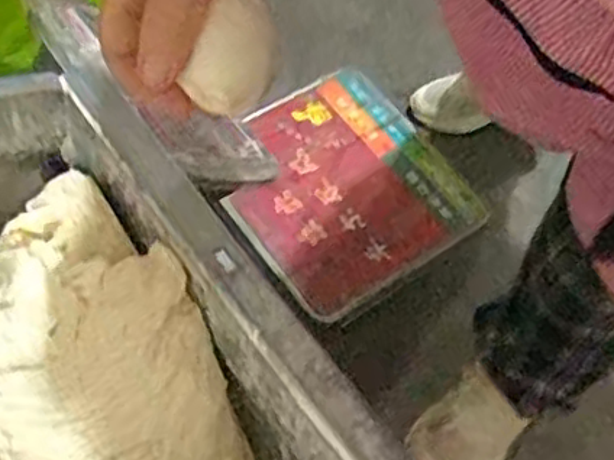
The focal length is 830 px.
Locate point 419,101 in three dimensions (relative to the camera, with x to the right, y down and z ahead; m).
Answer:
(0.179, -0.204, 1.302)

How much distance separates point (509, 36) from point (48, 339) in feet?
1.277

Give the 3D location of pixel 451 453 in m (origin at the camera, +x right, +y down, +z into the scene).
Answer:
(0.173, 0.268, 0.997)

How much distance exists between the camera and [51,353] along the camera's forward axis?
0.495 meters

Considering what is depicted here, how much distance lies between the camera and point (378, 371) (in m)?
1.154

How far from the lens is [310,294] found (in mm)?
1046

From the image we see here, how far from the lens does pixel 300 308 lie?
1.016m

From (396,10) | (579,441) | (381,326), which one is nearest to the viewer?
(579,441)

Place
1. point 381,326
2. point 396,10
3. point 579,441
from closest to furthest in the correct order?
point 579,441
point 381,326
point 396,10

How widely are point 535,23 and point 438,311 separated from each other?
78.3 cm

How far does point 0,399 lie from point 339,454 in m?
0.198

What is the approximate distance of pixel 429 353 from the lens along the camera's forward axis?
118.7 centimetres

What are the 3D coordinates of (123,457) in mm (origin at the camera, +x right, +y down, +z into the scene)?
(-107, 134, 498)

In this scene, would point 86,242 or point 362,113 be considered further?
point 362,113

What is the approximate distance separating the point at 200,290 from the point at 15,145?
0.193 meters

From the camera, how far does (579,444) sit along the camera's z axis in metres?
0.990

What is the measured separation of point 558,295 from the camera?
2.192 ft

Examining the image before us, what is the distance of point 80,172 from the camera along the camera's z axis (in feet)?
1.980

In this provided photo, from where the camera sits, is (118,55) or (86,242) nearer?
(118,55)

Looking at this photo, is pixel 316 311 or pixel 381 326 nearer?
pixel 316 311

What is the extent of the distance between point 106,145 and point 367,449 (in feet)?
0.883

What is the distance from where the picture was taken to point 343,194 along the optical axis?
1.121 m

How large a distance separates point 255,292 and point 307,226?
0.584 meters
